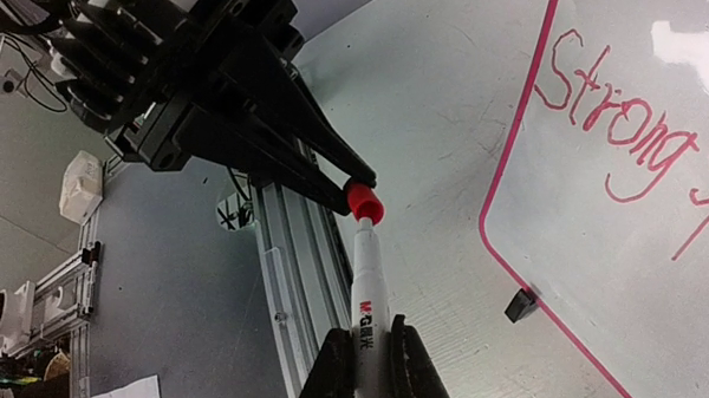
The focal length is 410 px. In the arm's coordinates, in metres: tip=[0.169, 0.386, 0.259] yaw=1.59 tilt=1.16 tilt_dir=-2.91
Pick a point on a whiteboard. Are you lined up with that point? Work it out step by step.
Whiteboard: at (618, 213)
Spot straight below the gripper: (379, 343)
Gap right in the image: about 0.094 m
Gap up in the image: about 0.076 m
Image right, in the arm's axes = (cos(yaw), sin(yaw)) = (cos(1.59), sin(1.59)) = (-0.019, 1.000)
Image up, in the arm's axes = (-sin(yaw), cos(yaw)) = (-1.000, -0.019)
Move = gap right * image right + gap up * image up = 0.094 * (-0.019, 1.000) + 0.076 * (-1.000, -0.019) = (-0.078, 0.093) m
New position = tip + move = (0.169, 0.386) + (-0.078, 0.093) = (0.091, 0.479) m
Length of the move = sqrt((-0.078)^2 + 0.093^2) = 0.121 m
Lined up (within 0.02 m)? 0.121 >= 0.02, so no
